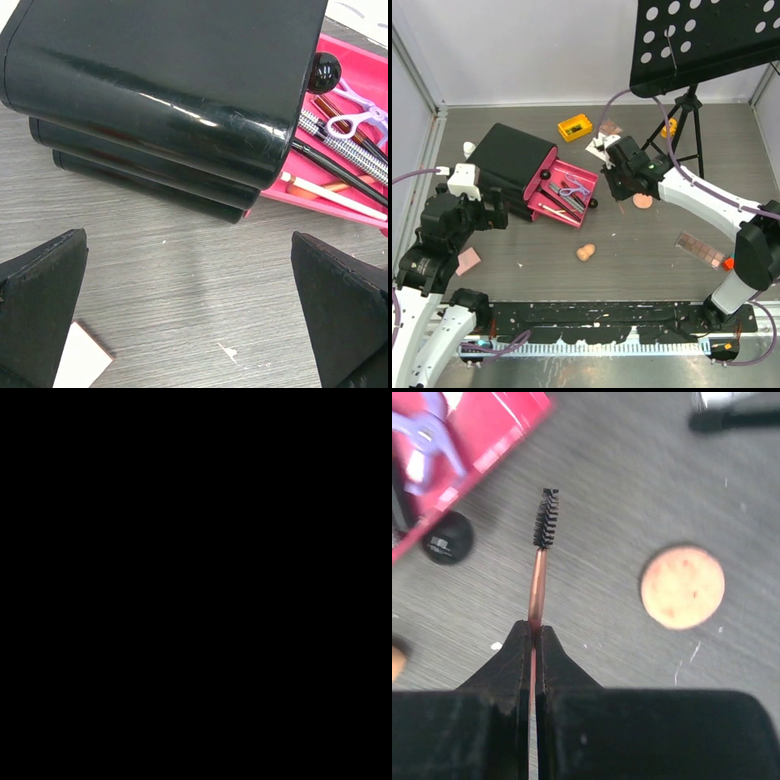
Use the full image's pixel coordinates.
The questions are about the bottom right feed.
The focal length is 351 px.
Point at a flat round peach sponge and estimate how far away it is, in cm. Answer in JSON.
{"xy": [683, 587], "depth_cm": 24.9}
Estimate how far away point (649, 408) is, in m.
0.229
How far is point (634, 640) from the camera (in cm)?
27.2
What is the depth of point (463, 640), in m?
0.275
